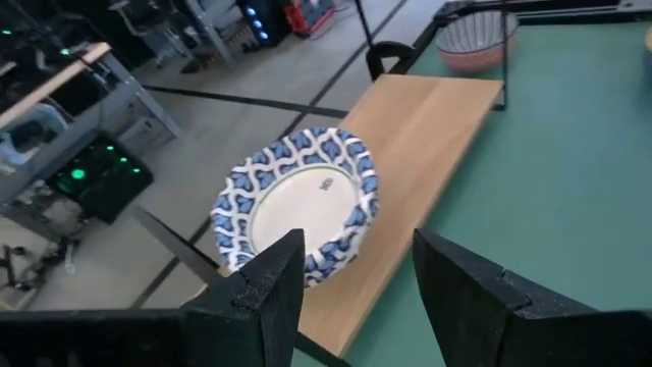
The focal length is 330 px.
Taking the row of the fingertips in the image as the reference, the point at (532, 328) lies below it.
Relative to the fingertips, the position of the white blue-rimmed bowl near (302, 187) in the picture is higher.
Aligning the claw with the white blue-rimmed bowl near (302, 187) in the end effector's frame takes 4 cm to the left and 8 cm down.
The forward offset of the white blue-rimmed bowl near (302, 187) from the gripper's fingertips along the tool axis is 28 cm.
